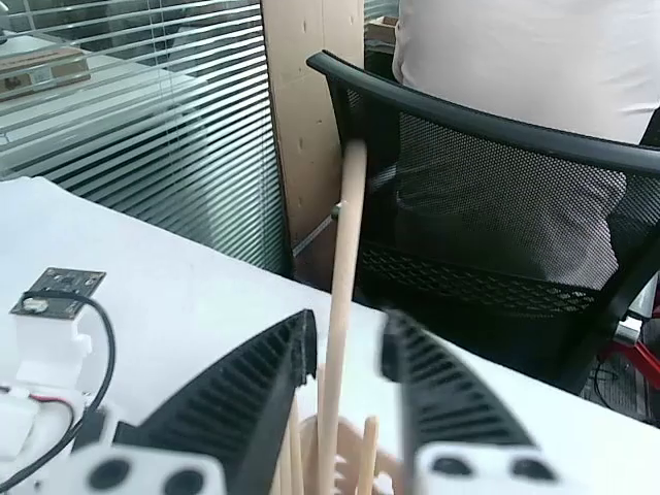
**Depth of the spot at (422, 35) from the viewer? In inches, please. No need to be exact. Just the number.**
27

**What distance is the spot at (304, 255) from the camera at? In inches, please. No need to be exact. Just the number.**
55

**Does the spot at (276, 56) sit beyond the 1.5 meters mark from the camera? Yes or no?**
No

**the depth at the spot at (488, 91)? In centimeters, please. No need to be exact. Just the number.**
65

